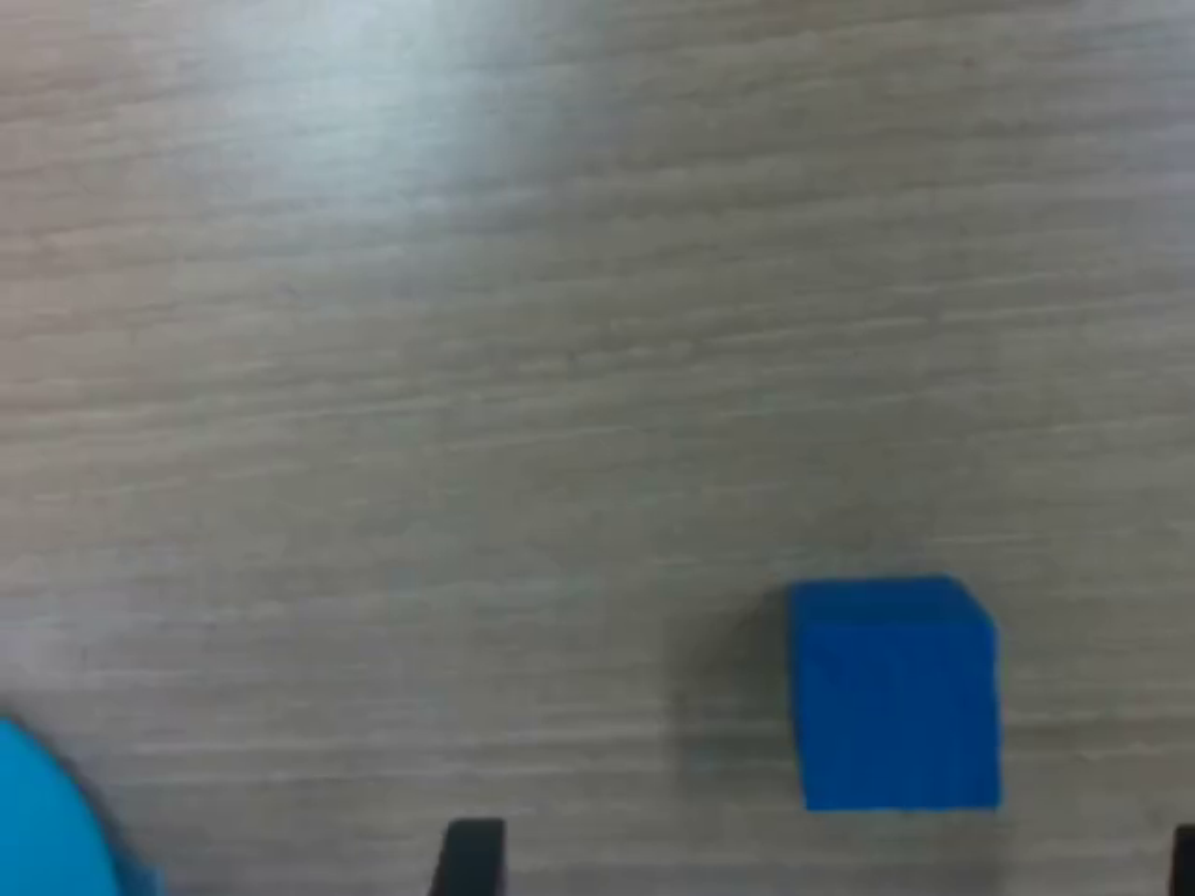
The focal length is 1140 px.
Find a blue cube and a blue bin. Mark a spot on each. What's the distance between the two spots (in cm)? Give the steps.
Blue cube: at (893, 695), depth ≈ 15.0 cm
Blue bin: at (42, 826), depth ≈ 18.1 cm
Difference in the image plane ≈ 12.9 cm
Depth difference = 18.1 − 15.0 = 3.1 cm
Straight-line distance = √(difference in the image plane² + depth difference²) = √(12.9² + 3.1²) = 13.3 cm
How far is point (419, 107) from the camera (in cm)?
17.3
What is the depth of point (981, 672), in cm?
14.8
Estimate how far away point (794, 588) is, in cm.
17.2
